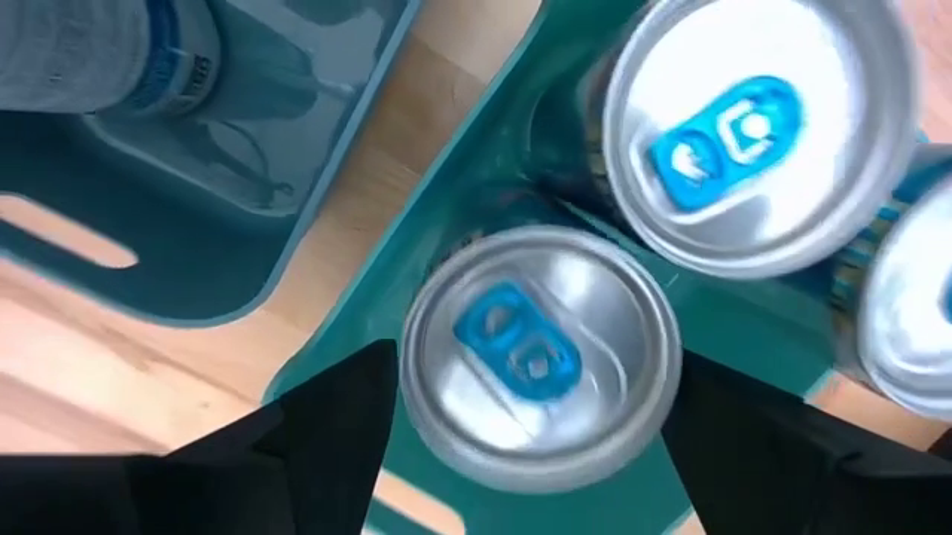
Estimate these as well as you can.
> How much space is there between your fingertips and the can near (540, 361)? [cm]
around 1.8cm
